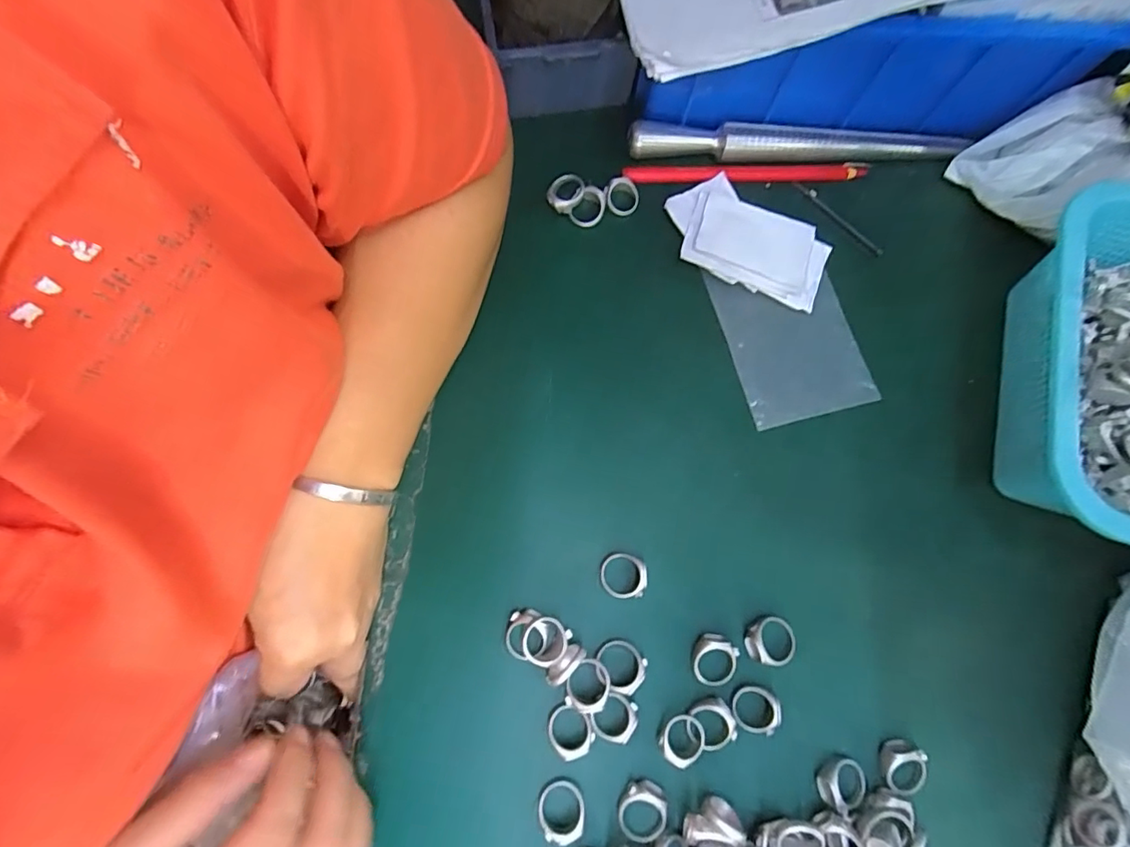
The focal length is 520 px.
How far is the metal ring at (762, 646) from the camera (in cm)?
27.9
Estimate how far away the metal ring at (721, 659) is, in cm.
27.4
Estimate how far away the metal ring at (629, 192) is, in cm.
33.8
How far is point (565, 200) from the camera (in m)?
0.33
